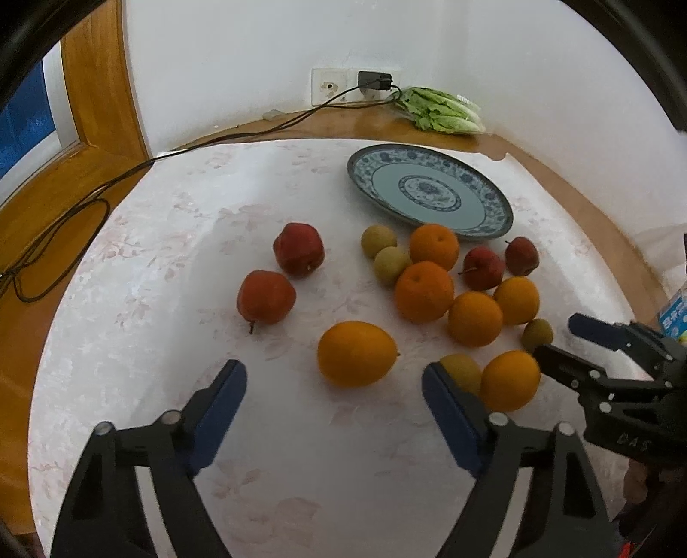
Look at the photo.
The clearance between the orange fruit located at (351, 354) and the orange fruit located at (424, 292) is 3 cm.
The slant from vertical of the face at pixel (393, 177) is 88°.
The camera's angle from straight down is 40°.
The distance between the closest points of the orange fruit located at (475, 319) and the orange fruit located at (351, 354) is 4 cm.
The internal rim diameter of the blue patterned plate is 16 cm.
